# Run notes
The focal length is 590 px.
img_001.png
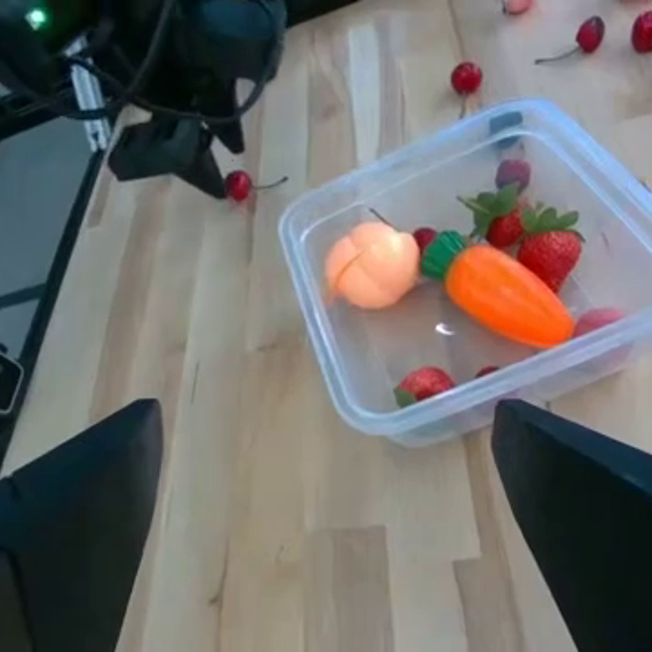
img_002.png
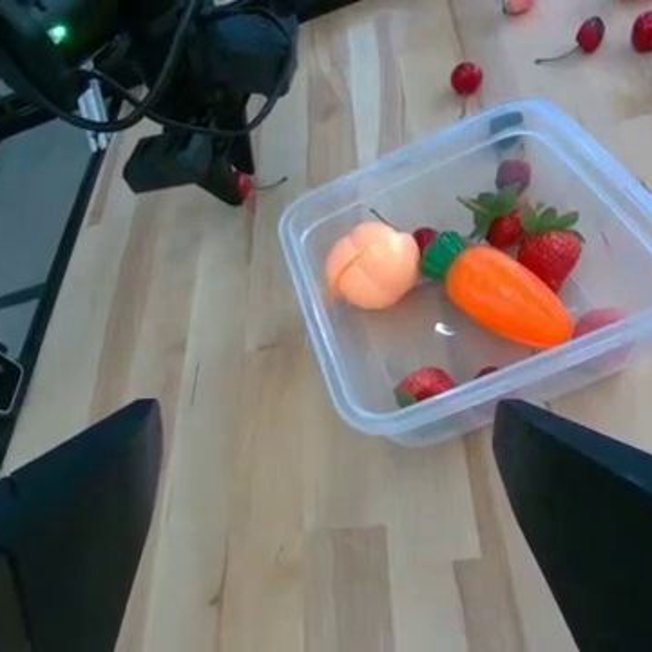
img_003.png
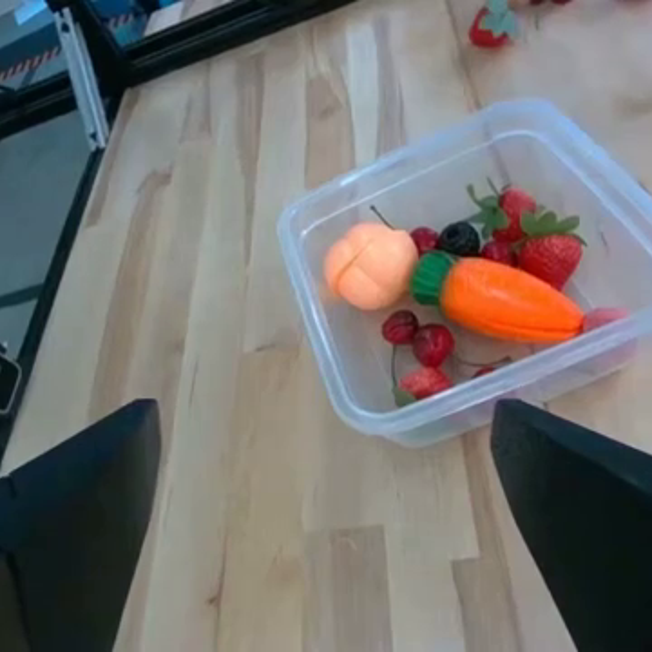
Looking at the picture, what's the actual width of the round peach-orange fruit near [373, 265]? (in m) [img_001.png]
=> about 0.05 meters
